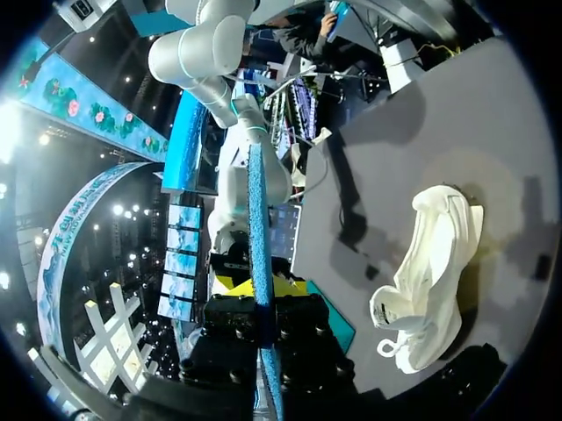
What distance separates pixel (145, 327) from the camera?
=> 402 centimetres
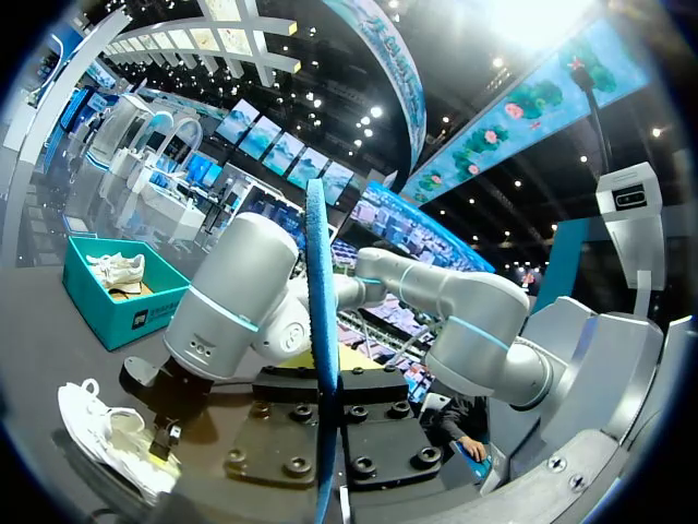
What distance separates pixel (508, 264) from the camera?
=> 593 centimetres
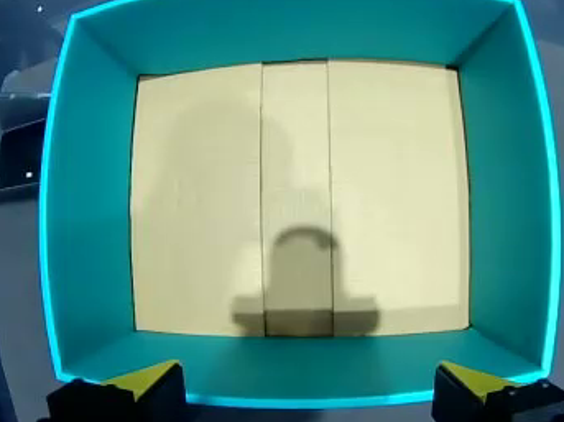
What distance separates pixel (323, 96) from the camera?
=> 34 centimetres
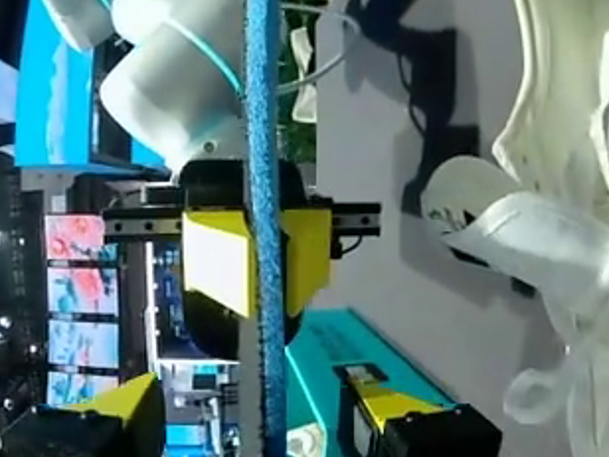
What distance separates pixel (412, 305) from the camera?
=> 49 centimetres
